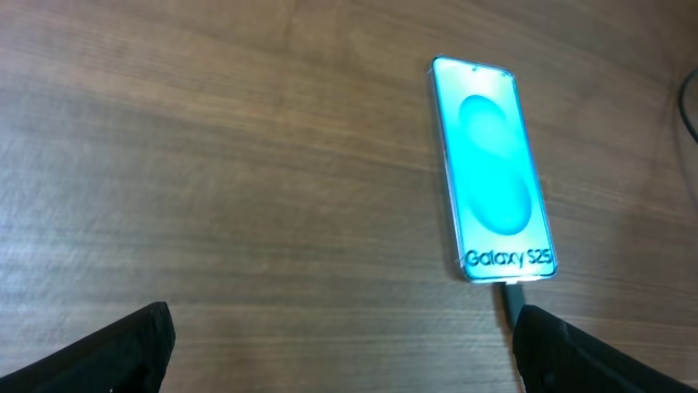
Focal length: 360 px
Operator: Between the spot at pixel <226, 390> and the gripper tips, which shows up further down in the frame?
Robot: the spot at pixel <226, 390>
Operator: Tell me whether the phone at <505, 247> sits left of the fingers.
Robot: no
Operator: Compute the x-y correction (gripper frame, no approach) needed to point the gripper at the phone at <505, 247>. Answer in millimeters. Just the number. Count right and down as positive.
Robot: 92, 44
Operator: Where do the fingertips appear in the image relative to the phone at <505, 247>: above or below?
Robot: below
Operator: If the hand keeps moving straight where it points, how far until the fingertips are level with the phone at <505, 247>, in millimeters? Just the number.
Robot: 101
